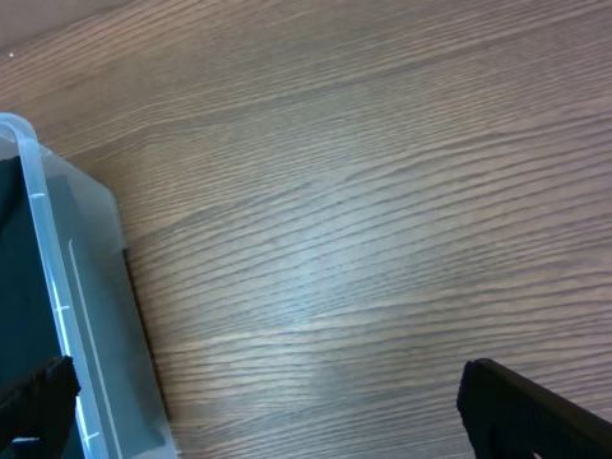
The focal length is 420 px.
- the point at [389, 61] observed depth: 39.7 centimeters
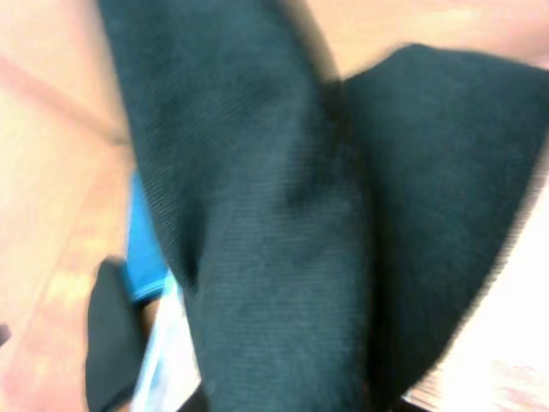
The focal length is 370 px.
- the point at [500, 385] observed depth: 34.5 centimeters
